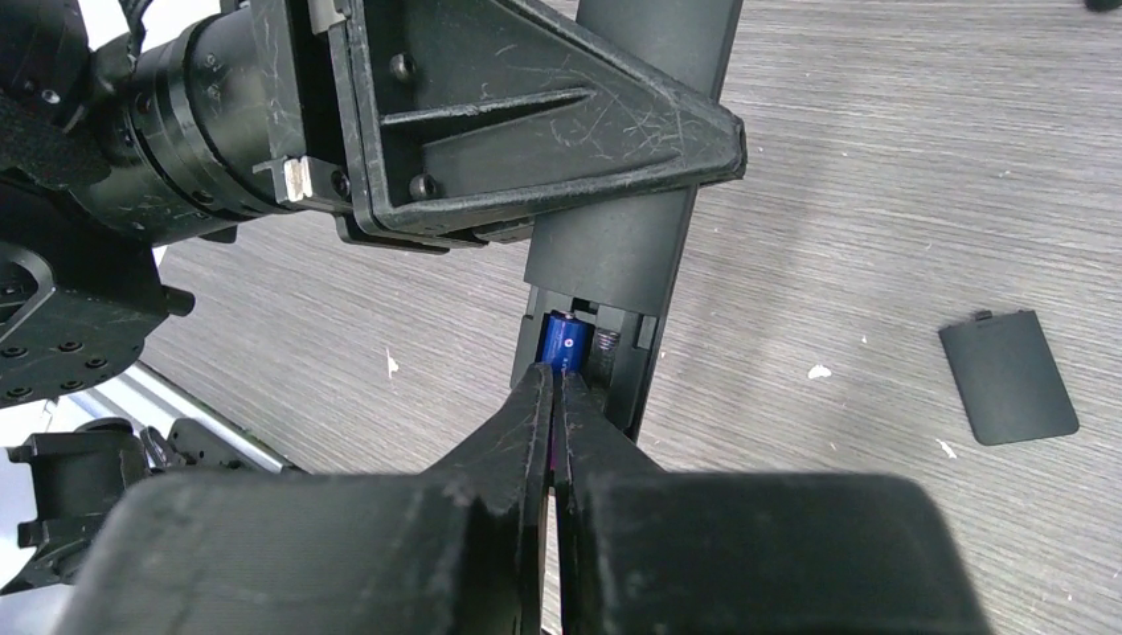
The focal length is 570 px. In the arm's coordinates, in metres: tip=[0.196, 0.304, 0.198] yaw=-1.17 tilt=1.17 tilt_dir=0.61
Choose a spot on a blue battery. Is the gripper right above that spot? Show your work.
Blue battery: pixel (562, 341)
Going straight down, the gripper lands at: (708, 425)
Gap right in the image ≈ 0.006 m, after correcting for the viewing angle (in raw pixels, the point is left of the landing spot)
Gap up in the image ≈ 0.009 m
Image right, in the arm's axes = (cos(yaw), sin(yaw)) = (cos(-1.17), sin(-1.17)) = (0.390, -0.921)
Image up, in the arm's axes = (-sin(yaw), cos(yaw)) = (0.921, 0.390)
Move = gap right × image right + gap up × image up = 0.006 × (0.390, -0.921) + 0.009 × (0.921, 0.390) = (0.011, -0.002) m
Target = tip + move = (0.196, 0.304) + (0.011, -0.002) = (0.207, 0.302) m
Length of the move = √(0.011² + (-0.002)²) = 0.011 m
Lined up (within 0.02 m)? 0.011 < 0.02, so yes
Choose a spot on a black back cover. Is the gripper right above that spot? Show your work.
Black back cover: pixel (1008, 375)
Going straight down, the gripper lands at: (708, 425)
Gap right in the image ≈ 0.137 m
Gap up in the image ≈ 0.019 m
Image right, in the arm's axes = (cos(yaw), sin(yaw)) = (cos(-1.17), sin(-1.17)) = (0.390, -0.921)
Image up, in the arm's axes = (-sin(yaw), cos(yaw)) = (0.921, 0.390)
Move = gap right × image right + gap up × image up = 0.137 × (0.390, -0.921) + 0.019 × (0.921, 0.390) = (0.071, -0.119) m
Target = tip + move = (0.196, 0.304) + (0.071, -0.119) = (0.267, 0.185) m
Length of the move = √(0.071² + (-0.119)²) = 0.139 m
Lined up (within 0.02 m)? 0.139 ≥ 0.02, so no
